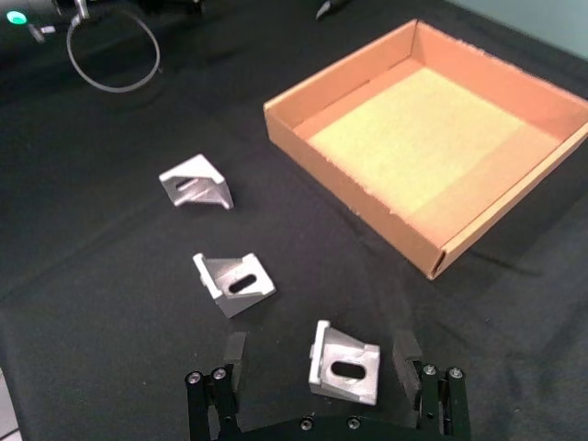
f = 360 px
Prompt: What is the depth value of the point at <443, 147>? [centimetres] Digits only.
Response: 33.1

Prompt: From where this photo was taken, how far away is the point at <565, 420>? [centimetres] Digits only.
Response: 21.0

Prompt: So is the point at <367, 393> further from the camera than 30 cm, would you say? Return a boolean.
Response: False

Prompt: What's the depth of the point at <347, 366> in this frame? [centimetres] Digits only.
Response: 22.9

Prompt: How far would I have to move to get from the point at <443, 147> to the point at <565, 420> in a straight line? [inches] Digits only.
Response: 8.7

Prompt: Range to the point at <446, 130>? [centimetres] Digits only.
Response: 34.4

